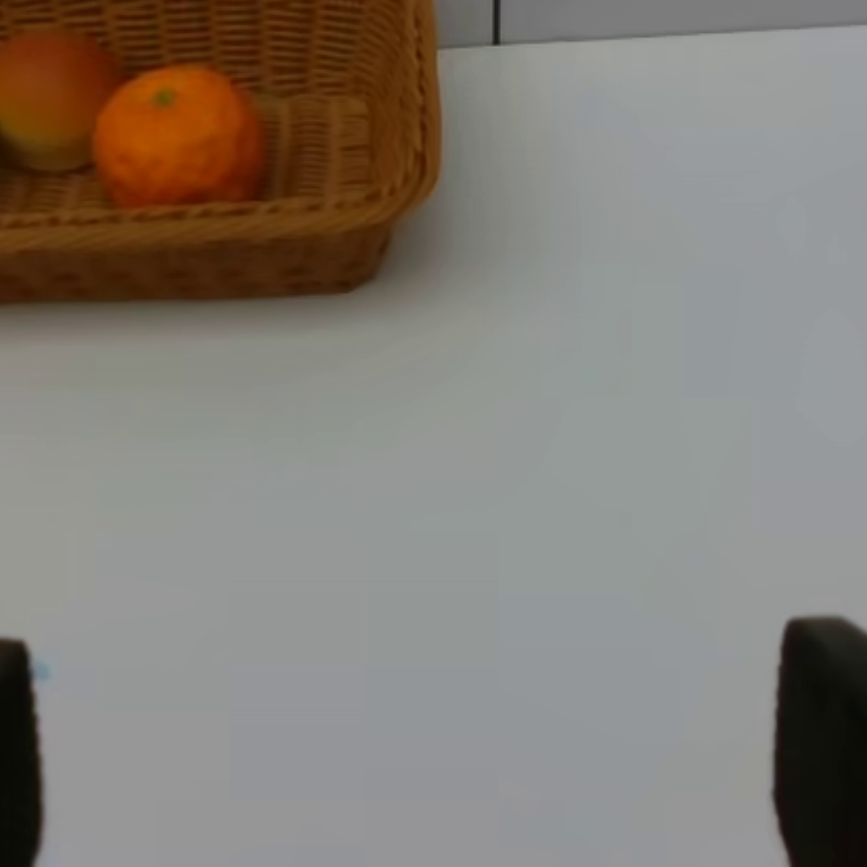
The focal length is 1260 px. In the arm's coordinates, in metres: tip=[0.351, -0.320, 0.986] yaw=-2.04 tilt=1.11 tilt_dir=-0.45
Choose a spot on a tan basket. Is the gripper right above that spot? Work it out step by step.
Tan basket: pixel (116, 248)
Where the gripper would land: below the image
Gap right in the image: about -0.109 m
Gap up in the image: about 0.310 m
Image right, in the arm's axes = (cos(yaw), sin(yaw)) = (cos(-2.04), sin(-2.04)) = (-0.452, -0.892)
Image up, in the arm's axes = (-sin(yaw), cos(yaw)) = (0.892, -0.452)
Move = gap right * image right + gap up * image up = -0.109 * (-0.452, -0.892) + 0.310 * (0.892, -0.452) = (0.326, -0.043) m
New position = tip + move = (0.351, -0.320) + (0.326, -0.043) = (0.677, -0.363) m
Length of the move = sqrt(0.326^2 + (-0.043)^2) = 0.329 m
Lined up (within 0.02 m)? 0.329 >= 0.02, so no
